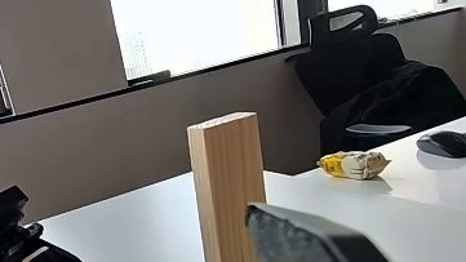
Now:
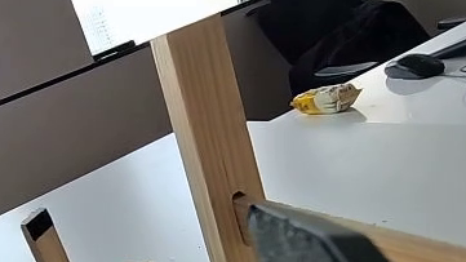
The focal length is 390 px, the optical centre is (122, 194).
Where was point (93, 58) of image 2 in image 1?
[128, 83]
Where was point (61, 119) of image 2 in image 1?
[88, 137]
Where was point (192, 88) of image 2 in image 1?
[221, 177]
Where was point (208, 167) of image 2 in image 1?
[226, 253]
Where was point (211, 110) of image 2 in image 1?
[236, 200]
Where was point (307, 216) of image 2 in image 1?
on the gripper
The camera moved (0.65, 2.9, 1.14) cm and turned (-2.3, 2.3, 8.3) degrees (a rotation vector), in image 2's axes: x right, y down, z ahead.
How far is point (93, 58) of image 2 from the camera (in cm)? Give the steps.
In image 1: (128, 83)
Lens distortion: small
With the camera's turn undone = (128, 83) rotated by (2.3, -2.3, -8.3) degrees = (95, 67)
Shift in y = 67 − 58 = 9 px, too small to triangulate
Estimated depth ≈ 151.7 cm
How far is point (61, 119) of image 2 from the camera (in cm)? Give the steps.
In image 1: (88, 137)
Lens distortion: small
With the camera's turn undone = (88, 137) rotated by (2.3, -2.3, -8.3) degrees = (63, 127)
Shift in y = 127 − 119 = 8 px, too small to triangulate
Estimated depth ≈ 143.2 cm
